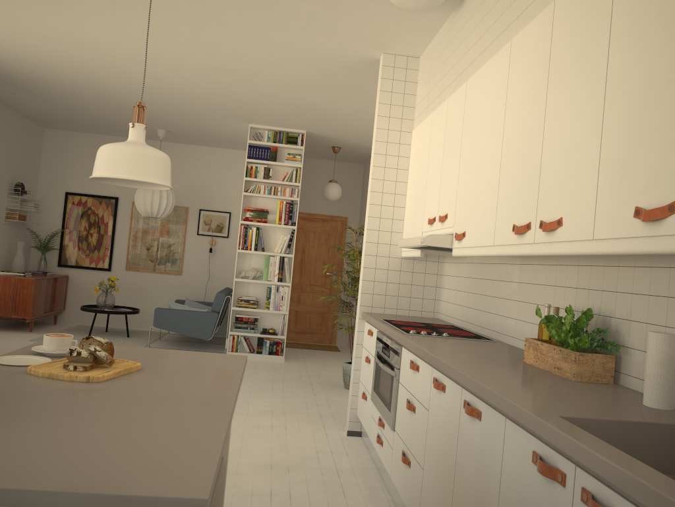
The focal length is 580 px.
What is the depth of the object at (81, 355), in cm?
180.2
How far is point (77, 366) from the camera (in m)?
1.737
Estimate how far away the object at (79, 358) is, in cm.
177.5
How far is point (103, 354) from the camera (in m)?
1.771
